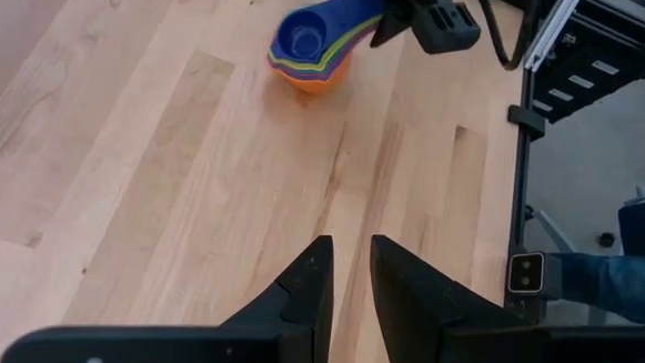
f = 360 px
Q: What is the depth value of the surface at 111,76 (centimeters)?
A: From the viewpoint of this photo, the surface at 111,76 is 37.2 cm away.
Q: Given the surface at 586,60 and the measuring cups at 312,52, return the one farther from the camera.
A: Of the two, the surface at 586,60 and the measuring cups at 312,52, the farther is the surface at 586,60.
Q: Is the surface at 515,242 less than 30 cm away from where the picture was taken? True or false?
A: false
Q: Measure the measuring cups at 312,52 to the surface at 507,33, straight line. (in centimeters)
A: The Euclidean distance from the measuring cups at 312,52 to the surface at 507,33 measures 35.2 cm.
